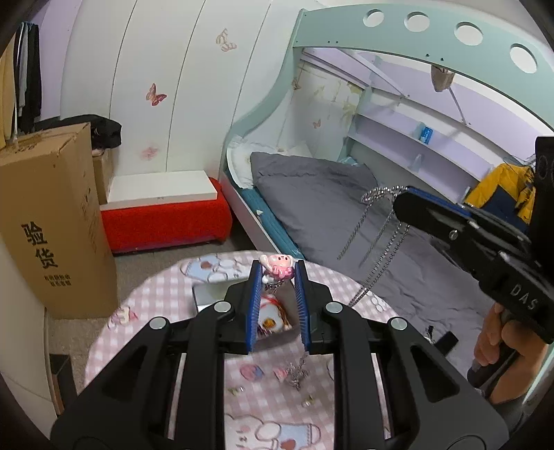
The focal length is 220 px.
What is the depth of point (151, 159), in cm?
111.9
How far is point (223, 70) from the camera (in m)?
1.021
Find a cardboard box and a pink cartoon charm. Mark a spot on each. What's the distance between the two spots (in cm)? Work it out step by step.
Cardboard box: at (103, 163), depth ≈ 71.9 cm
Pink cartoon charm: at (279, 266), depth ≈ 12.0 cm
Offset in the image plane ≈ 84.7 cm
Depth offset = 71.9 − 12.0 = 59.9 cm
Distance = √(offset in the image plane² + depth offset²) = √(84.7² + 59.9²) = 103.7 cm
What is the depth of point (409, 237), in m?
1.059
